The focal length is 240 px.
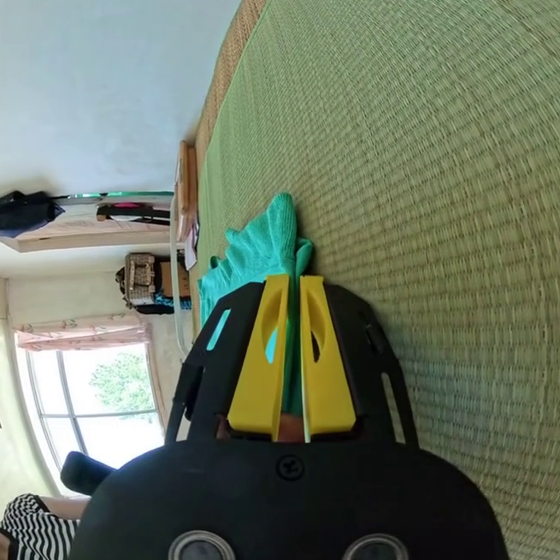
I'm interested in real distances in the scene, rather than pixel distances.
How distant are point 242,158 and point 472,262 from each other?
446 mm

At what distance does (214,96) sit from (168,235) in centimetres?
221.0

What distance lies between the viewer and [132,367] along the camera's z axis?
333.2cm

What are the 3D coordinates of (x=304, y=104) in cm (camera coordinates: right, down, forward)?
(2.6, -20.0, 23.2)

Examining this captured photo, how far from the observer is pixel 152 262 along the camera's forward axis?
2773mm

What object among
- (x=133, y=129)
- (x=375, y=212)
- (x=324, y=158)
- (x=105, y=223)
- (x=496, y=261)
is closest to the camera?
(x=496, y=261)

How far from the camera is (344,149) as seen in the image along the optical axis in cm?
18.3

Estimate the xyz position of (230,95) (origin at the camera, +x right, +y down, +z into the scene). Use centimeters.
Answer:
(-13.2, -47.0, 50.5)

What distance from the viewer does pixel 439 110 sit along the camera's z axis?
101 millimetres

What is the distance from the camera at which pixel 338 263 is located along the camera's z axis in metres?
0.20

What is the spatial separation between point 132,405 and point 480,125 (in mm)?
4662

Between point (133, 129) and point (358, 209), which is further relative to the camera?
point (133, 129)

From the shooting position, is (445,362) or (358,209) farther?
(358,209)

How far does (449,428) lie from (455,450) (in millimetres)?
15

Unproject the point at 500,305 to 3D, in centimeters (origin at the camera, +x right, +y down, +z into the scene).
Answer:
(10.6, 1.2, 8.5)

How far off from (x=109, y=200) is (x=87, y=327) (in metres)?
2.54

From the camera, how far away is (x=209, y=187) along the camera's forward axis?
0.75 m

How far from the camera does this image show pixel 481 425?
8.7 centimetres

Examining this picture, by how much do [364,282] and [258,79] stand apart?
42.4cm

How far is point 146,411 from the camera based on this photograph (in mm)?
3388

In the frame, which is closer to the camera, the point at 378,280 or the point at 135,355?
the point at 378,280

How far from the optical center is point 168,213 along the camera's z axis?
64.04 inches

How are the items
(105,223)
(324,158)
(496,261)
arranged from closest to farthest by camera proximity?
(496,261), (324,158), (105,223)
